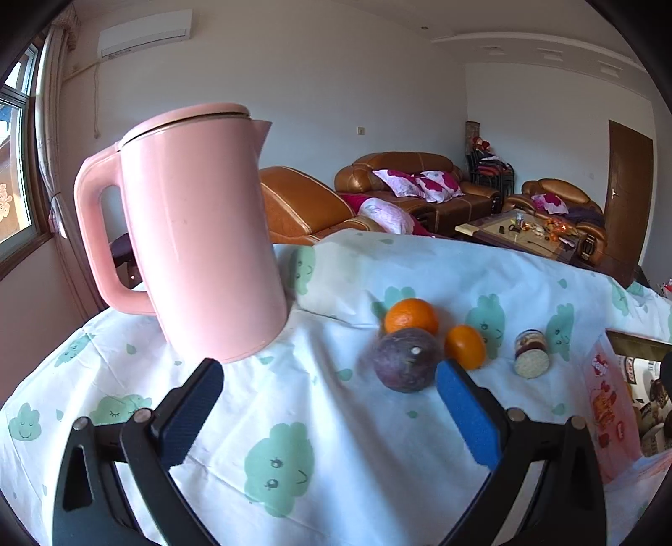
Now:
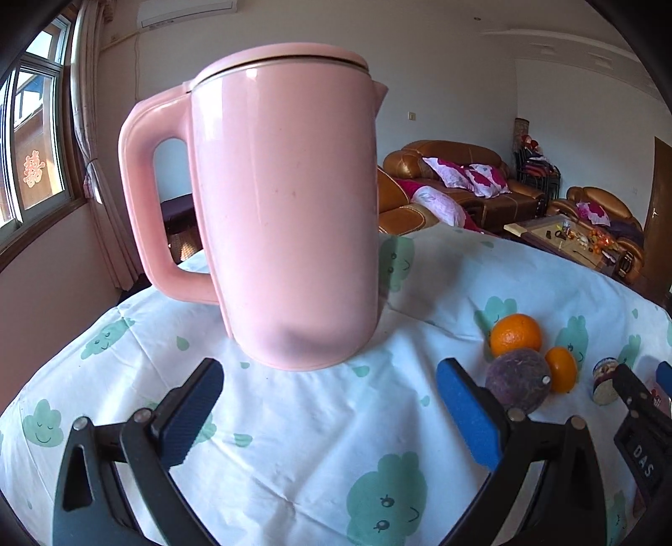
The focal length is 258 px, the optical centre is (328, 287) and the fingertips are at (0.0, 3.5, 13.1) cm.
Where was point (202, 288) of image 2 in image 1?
[142, 303]
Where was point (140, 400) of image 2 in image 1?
[99, 394]
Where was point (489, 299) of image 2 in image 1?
[387, 290]
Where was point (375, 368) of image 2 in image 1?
[278, 357]
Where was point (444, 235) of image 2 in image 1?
[343, 239]
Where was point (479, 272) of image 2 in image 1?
[374, 266]
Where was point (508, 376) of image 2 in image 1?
[386, 352]
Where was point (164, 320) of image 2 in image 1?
[117, 332]
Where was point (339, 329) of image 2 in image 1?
[244, 327]
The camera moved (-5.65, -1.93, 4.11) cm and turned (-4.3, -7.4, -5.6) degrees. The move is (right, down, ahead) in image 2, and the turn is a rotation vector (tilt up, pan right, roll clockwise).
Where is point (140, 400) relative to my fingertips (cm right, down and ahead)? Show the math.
In image 1: (99, 394)
Lens distortion: large, but it mostly cancels out here
Corrected for the turn = (99, 394) rotated by (4.3, 7.4, 5.6) degrees = (150, 345)
Disparity in y = 345 − 400 = -55 px
Pixels from centre = 345 − 287 = 58 px
Depth = (focal length × move down − pixels from centre × move ahead) ÷ disparity = (258 × (-1.93) − 58 × 4.11) ÷ (-55) = (-497.94 − 238.38) ÷ (-55) = -736.32 ÷ (-55) = 13.4 cm
Right of the camera ≈ -13.4 cm
Down from the camera ≈ 8.1 cm
Offset = (right, down, depth) − fingertips = (-13.4, 8.1, 13.4) − (0.0, 3.5, 13.1) = (-13.4, 4.6, 0.3) cm
Between the fingers? no
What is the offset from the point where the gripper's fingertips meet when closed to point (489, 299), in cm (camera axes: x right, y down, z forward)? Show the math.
In image 1: (387, 290)
Lens distortion: too large to triangulate
Estimated depth ≈ 20.2 cm
Right of the camera ≈ 14.8 cm
Down from the camera ≈ 1.1 cm
Offset = (right, down, depth) − fingertips = (14.8, 1.1, 20.2) − (0.0, 3.5, 13.1) = (14.8, -2.4, 7.1) cm
Between the fingers? no
